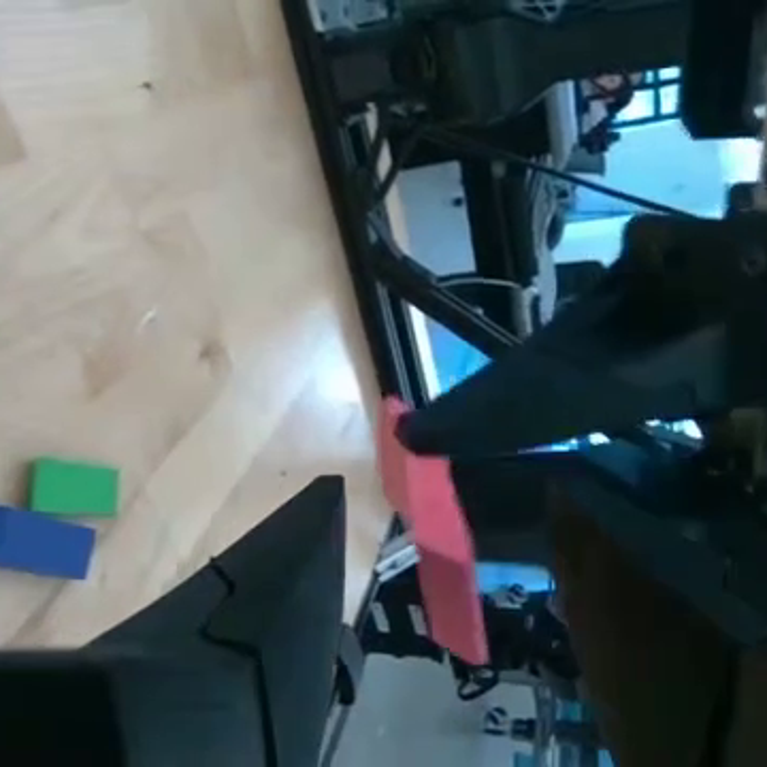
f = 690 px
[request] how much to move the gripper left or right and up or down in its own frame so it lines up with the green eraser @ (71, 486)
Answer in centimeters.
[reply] It's 13.0 centimeters to the left and 6.8 centimeters down.
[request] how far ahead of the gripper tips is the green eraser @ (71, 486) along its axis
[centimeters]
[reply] Something like 13.5 centimeters.
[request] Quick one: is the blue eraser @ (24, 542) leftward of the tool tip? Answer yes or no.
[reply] yes
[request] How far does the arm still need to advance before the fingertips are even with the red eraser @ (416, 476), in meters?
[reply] Something like 0.013 meters.
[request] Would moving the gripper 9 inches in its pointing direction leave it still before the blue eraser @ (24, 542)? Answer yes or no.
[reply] no
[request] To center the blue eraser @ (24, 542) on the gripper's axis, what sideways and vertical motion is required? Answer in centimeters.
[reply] The in-plane displacement from the gripper axis to the blue eraser @ (24, 542) amounts to 13.7 centimeters to the left and 7.6 centimeters down.
